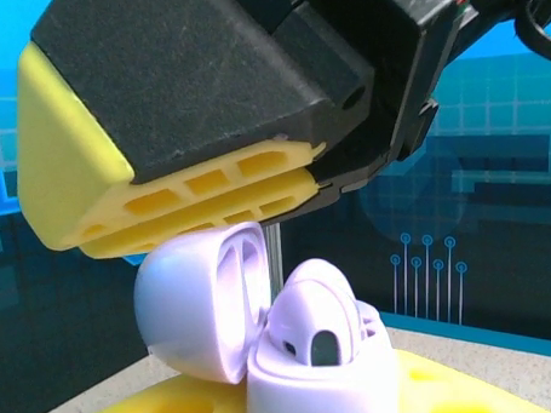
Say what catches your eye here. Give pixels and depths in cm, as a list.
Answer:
- purple earbud (317, 321): 5.9 cm
- case (323, 412): 5.5 cm

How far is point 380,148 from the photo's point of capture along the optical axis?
4.66 inches

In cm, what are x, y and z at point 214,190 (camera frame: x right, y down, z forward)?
(-1.2, -0.3, 10.0)

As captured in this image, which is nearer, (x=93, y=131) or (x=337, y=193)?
(x=93, y=131)

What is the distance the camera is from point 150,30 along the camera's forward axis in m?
0.086

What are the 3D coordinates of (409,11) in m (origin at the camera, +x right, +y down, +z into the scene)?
(0.021, -0.030, 0.072)

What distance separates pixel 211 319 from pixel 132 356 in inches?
27.06

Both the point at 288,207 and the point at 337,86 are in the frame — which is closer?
the point at 337,86

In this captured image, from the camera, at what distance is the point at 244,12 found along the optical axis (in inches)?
3.43

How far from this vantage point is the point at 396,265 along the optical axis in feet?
2.562

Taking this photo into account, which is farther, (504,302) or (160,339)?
(504,302)

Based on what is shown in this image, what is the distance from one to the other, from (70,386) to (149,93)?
631 millimetres

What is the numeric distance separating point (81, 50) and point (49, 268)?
561 millimetres

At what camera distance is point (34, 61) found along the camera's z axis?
0.090m

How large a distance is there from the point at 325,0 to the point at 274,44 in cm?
1.6

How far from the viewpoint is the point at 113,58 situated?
0.282 feet

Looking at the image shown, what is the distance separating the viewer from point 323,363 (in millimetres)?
58

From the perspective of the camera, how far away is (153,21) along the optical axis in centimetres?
8.6
